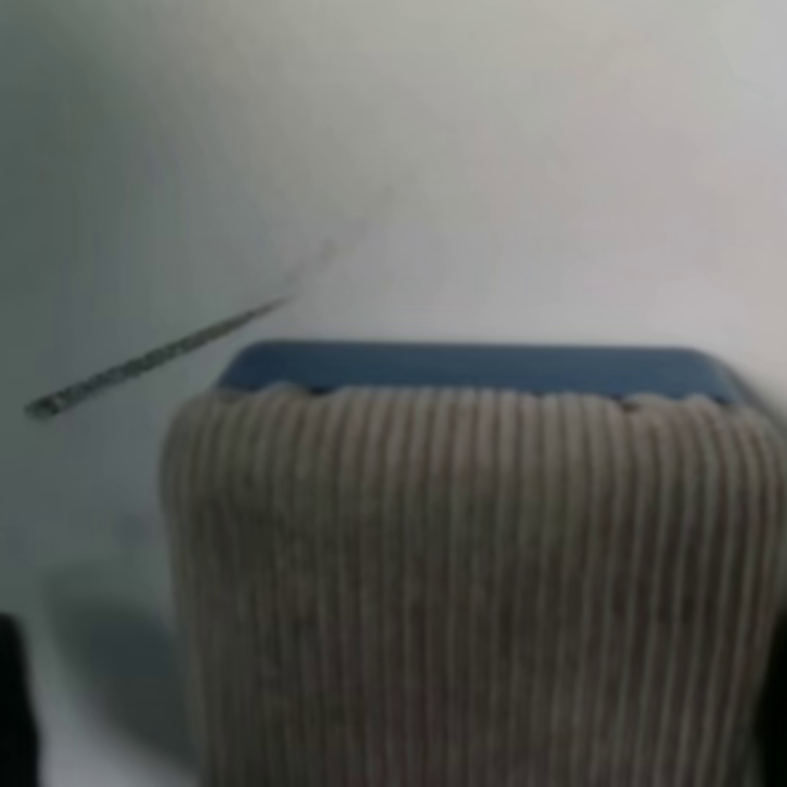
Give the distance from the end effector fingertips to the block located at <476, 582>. I'd put it at 2.7 centimetres.
